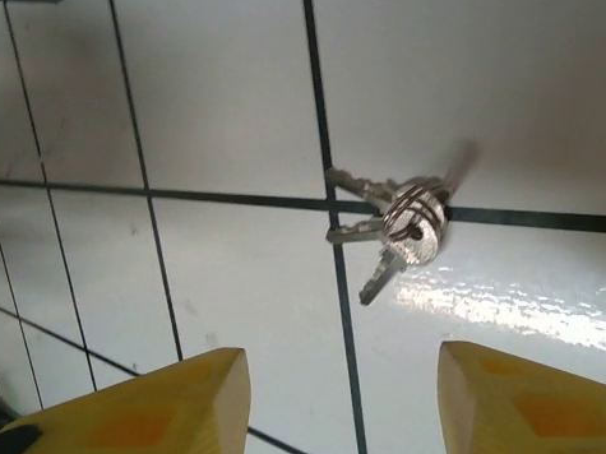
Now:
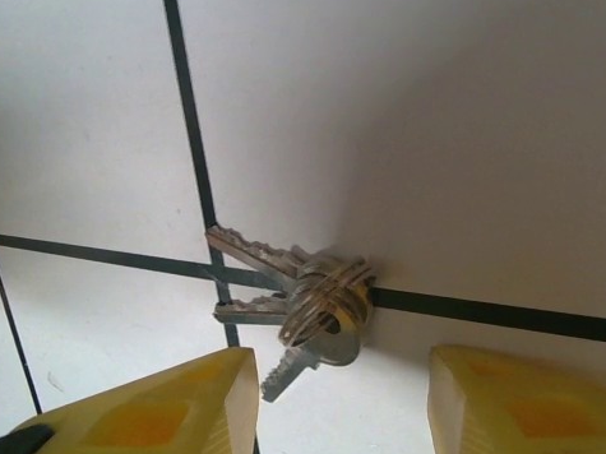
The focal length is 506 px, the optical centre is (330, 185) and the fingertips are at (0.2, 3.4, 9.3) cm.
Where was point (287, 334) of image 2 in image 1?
[382, 247]
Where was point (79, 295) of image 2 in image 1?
[219, 233]
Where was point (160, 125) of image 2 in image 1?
[293, 94]
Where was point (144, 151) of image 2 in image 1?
[280, 114]
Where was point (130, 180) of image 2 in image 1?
[267, 138]
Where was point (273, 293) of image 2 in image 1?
[372, 216]
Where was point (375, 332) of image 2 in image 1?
[449, 240]
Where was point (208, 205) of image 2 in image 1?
[327, 153]
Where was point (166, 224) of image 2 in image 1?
[293, 170]
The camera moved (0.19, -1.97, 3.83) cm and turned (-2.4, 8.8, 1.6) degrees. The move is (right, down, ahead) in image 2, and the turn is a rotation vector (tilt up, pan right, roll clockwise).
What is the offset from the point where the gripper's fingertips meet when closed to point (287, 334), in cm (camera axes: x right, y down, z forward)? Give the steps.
In image 1: (382, 247)
Lens distortion: small
Without the rotation = (382, 247) rotated by (2.4, -8.8, -1.6) degrees = (305, 225)
Shift in y = 225 − 334 = -109 px
Pixels from centre = 225 − 185 = 40 px
Depth = (focal length × move down − pixels from centre × move ahead) ÷ shift = (506 × (-1.97) − 40 × 3.83) ÷ (-109) = (-996.82 − 153.2) ÷ (-109) = -1150.02 ÷ (-109) = 10.6 cm
Right of the camera = (x − centre x) × depth ÷ focal length = (287 − 330) × 10.6 ÷ 506 = -0.9 cm
Down from the camera = (y − centre y) × depth ÷ focal length = (334 − 185) × 10.6 ÷ 506 = 3.1 cm
Offset = (right, down, depth) − fingertips = (-0.9, 3.1, 10.6) − (0.2, 3.4, 9.3) = (-1.1, -0.3, 1.3) cm
Would closing now pinch that exact spot? maybe
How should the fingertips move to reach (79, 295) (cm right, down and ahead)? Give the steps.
In image 1: (219, 233)
Lens distortion: small
Without the rotation = (219, 233) rotated by (2.4, -8.8, -1.6) degrees = (136, 218)
Shift in y = 218 − 295 = -77 px
Pixels from centre = 218 − 185 = 33 px
Depth = (focal length × move down − pixels from centre × move ahead) ÷ shift = (506 × (-1.97) − 33 × 3.83) ÷ (-77) = (-996.82 − 126.39) ÷ (-77) = -1123.21 ÷ (-77) = 14.6 cm
Right of the camera = (x − centre x) × depth ÷ focal length = (79 − 330) × 14.6 ÷ 506 = -7.2 cm
Down from the camera = (y − centre y) × depth ÷ focal length = (295 − 185) × 14.6 ÷ 506 = 3.2 cm
Offset = (right, down, depth) − fingertips = (-7.2, 3.2, 14.6) − (0.2, 3.4, 9.3) = (-7.4, -0.2, 5.3) cm
Would closing now pinch that exact spot? no
